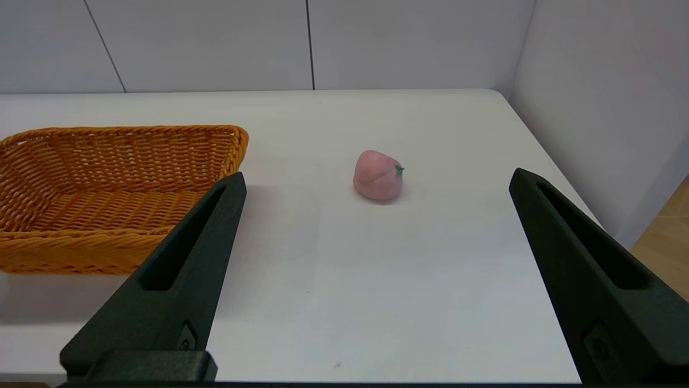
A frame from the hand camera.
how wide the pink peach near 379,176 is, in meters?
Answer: 0.054 meters.
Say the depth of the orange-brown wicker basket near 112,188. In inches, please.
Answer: 16.5 inches.
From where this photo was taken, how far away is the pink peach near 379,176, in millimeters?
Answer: 375 millimeters.
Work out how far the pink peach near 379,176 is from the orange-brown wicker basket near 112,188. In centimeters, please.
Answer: 32.3 centimeters.
